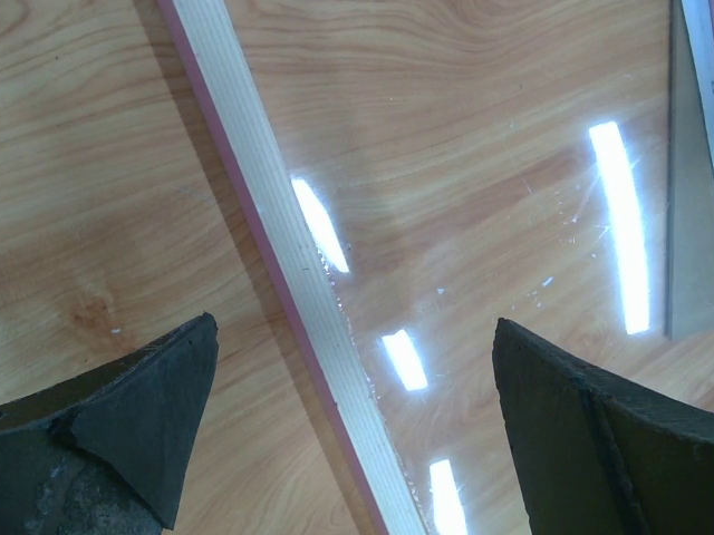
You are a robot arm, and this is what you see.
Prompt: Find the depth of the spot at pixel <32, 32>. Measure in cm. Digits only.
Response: 14.5

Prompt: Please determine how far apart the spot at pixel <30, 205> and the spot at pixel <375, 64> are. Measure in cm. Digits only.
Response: 13.7

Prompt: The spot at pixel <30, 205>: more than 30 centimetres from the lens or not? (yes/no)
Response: No

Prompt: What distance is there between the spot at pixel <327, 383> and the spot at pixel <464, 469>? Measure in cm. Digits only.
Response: 9.2

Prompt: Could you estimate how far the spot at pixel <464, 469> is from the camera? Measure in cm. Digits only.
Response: 23.8

